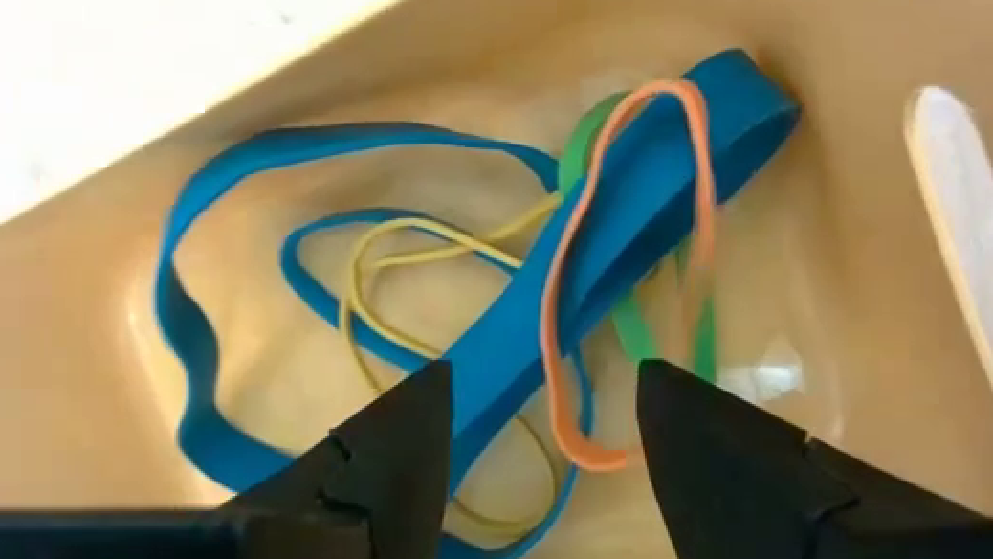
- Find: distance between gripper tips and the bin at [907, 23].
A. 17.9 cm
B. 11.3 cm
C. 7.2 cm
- C
